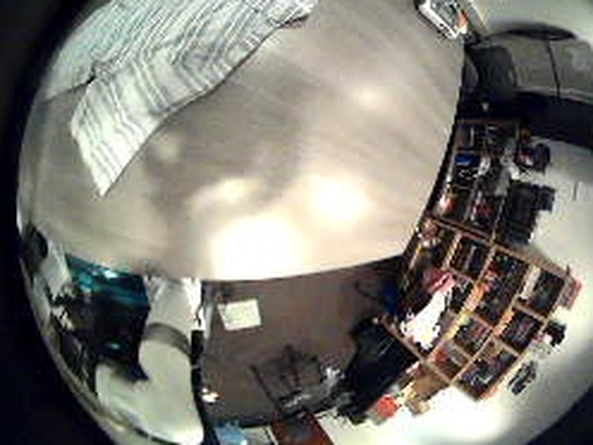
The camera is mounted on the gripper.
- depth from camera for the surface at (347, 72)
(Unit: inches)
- Along the camera's viewing axis, the surface at (347, 72) is 9.5in out.
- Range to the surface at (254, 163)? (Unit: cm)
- The surface at (254, 163) is at a depth of 26.3cm.
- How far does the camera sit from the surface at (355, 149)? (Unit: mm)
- The camera sees the surface at (355, 149) at a depth of 299mm.
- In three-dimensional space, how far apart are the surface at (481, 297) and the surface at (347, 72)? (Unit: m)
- Between the surface at (481, 297) and the surface at (347, 72), the distance is 2.147m.
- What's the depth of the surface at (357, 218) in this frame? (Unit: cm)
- The surface at (357, 218) sits 35.7cm from the camera.
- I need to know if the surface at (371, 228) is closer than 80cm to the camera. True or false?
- True.
